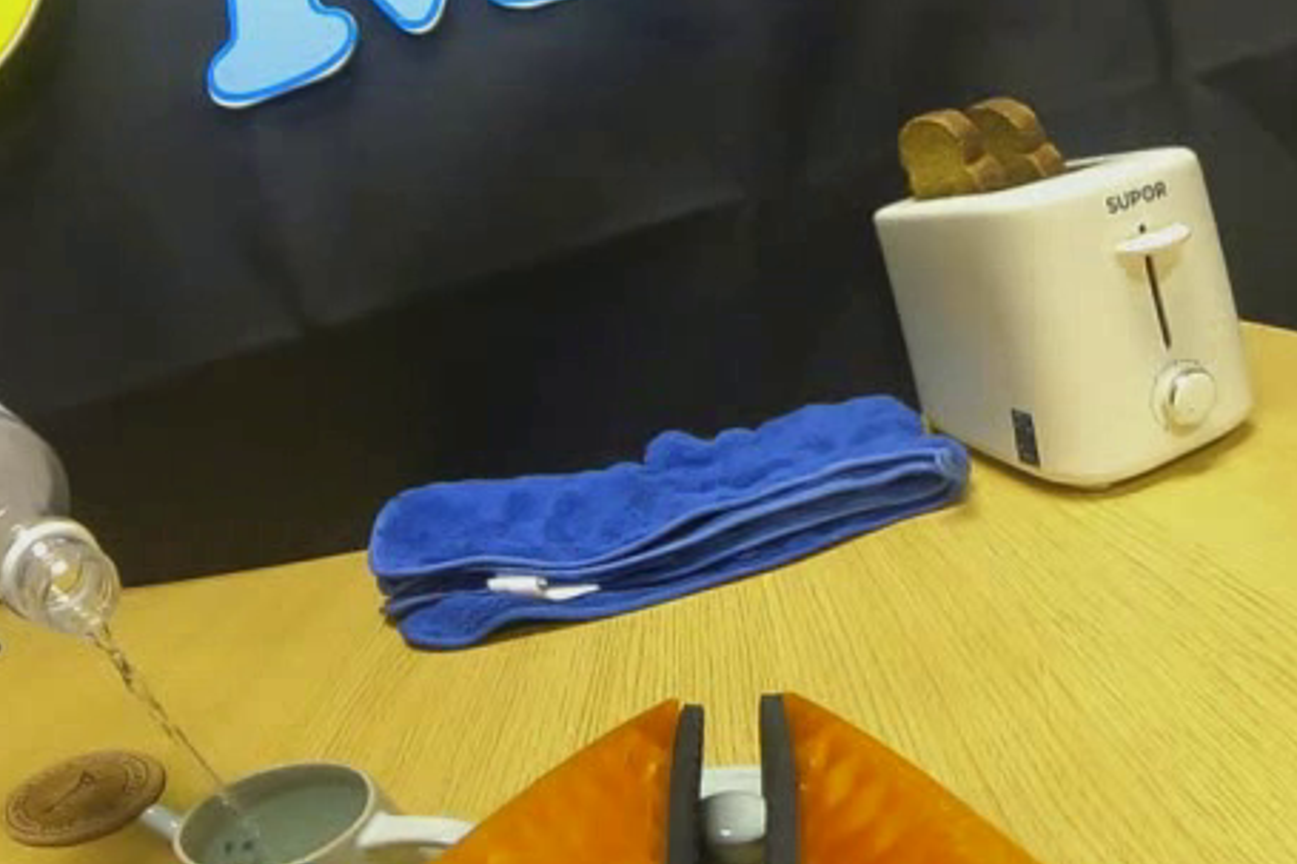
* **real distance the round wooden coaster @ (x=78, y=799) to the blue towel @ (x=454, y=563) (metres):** 0.251
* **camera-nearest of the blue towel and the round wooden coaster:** round wooden coaster
